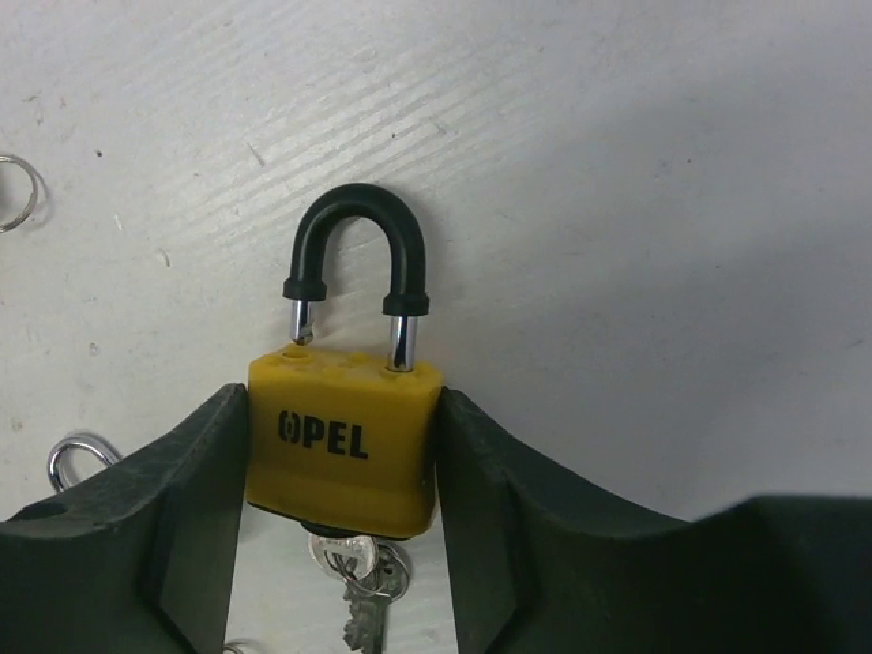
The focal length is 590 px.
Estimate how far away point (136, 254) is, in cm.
16.3
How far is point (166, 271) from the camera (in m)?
0.162
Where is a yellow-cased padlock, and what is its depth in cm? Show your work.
Position in the image: (339, 476)
Edges: (341, 534), (350, 184)
Size in the image = √((350 - 341)² + (534 - 184)²) = 350 px
Real size ≈ 7.9 cm
Depth = focal length × real size / size in the image = 590 × 7.9 / 350 = 13.3 cm
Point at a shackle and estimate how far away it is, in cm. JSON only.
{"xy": [356, 200], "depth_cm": 13.4}
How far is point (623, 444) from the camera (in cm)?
14.4
